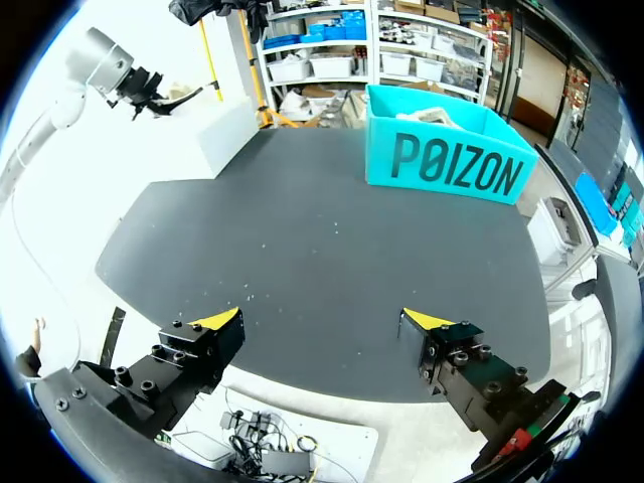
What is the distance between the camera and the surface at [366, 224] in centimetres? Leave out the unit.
37.3
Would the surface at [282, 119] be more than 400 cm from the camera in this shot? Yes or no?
No.
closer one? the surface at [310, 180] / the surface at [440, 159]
surface at [440, 159]
